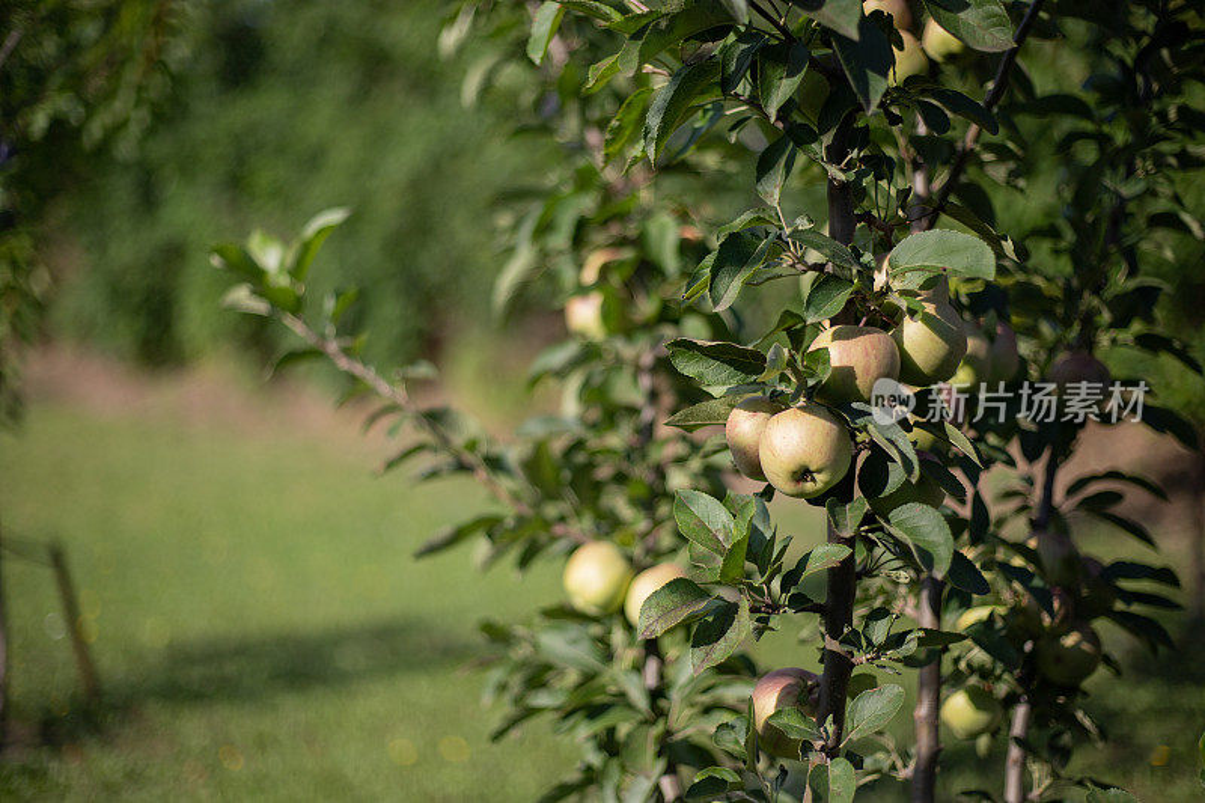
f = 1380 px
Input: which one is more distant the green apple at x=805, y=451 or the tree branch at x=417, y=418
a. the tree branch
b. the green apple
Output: a
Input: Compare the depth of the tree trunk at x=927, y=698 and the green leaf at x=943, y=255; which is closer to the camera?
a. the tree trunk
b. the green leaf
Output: b
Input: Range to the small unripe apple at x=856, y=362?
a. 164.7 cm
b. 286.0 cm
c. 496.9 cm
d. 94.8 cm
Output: d
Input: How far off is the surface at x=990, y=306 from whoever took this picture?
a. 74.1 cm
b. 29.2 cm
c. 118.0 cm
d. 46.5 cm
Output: c
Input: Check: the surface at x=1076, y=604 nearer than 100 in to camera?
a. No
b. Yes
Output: b
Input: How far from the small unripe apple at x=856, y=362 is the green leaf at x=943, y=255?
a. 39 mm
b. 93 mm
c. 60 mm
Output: b
